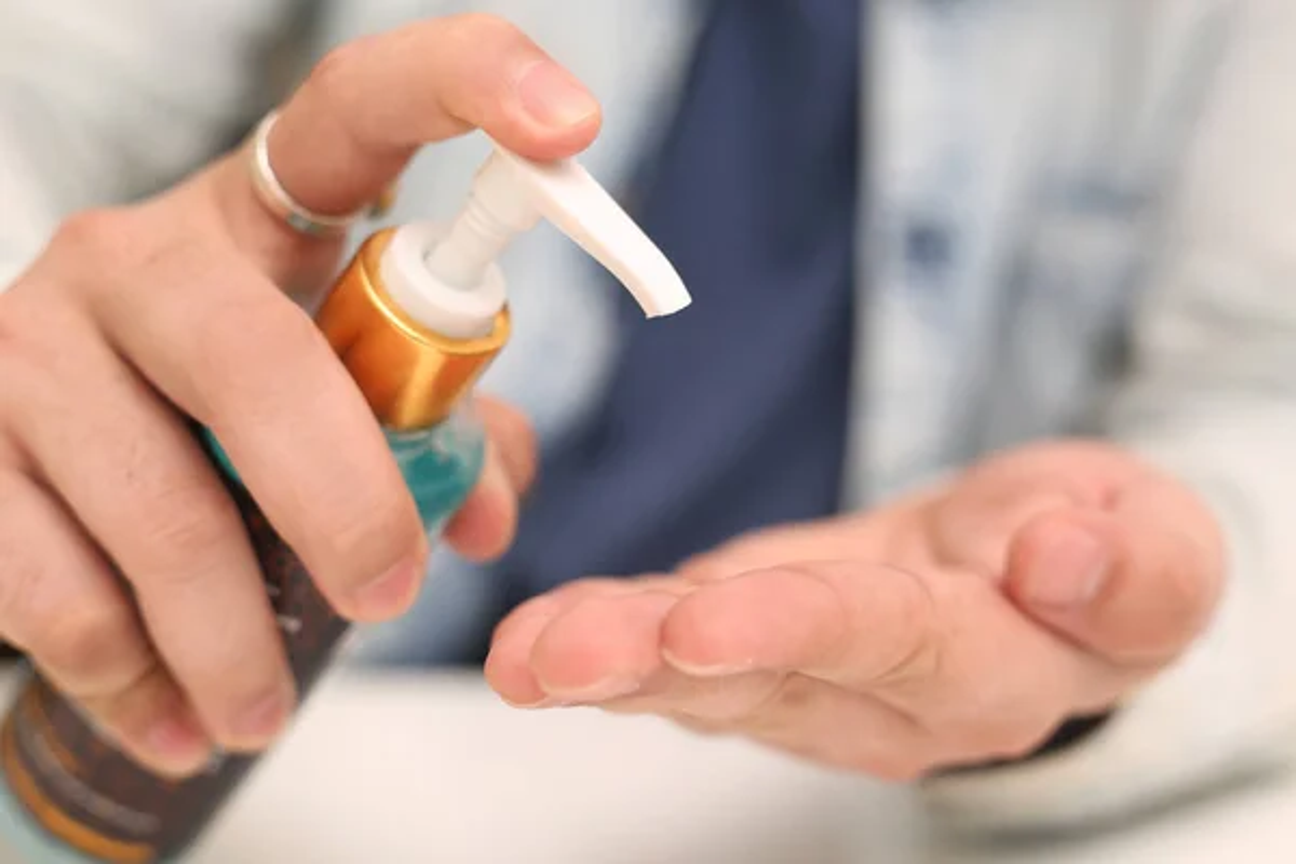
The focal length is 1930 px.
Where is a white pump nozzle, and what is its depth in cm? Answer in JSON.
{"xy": [489, 227], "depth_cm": 29.8}
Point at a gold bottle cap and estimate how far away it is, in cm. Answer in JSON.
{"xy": [400, 346], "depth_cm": 30.2}
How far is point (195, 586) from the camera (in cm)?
32.0
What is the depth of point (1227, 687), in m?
0.432
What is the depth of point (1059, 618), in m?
0.360
